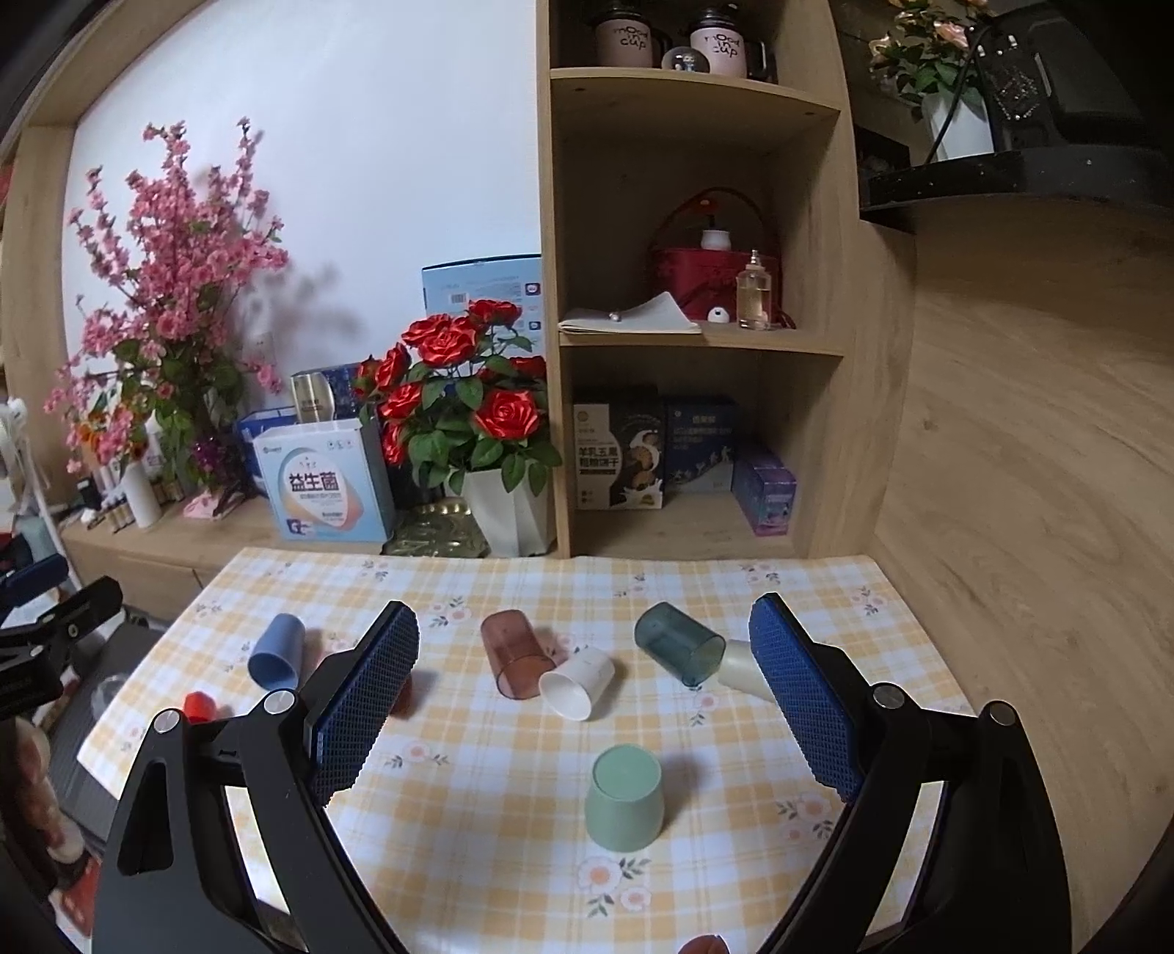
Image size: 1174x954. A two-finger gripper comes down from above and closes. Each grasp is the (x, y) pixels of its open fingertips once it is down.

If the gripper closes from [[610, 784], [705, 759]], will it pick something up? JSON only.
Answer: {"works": false, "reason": "finger_hits_object"}

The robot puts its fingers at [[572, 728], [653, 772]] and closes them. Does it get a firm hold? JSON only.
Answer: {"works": false, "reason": "finger_hits_object"}

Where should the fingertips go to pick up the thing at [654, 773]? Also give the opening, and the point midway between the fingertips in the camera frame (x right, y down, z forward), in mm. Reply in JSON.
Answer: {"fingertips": [[576, 790], [676, 797]], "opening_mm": 78, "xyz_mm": [36, 238, 291]}

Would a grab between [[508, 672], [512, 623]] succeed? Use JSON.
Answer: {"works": false, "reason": "finger_hits_object"}

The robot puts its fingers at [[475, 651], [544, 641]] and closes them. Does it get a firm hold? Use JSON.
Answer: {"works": true}

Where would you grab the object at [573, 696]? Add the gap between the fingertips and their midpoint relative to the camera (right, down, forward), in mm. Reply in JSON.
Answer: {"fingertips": [[541, 701], [568, 653]], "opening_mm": 74, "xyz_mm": [-26, 202, 456]}

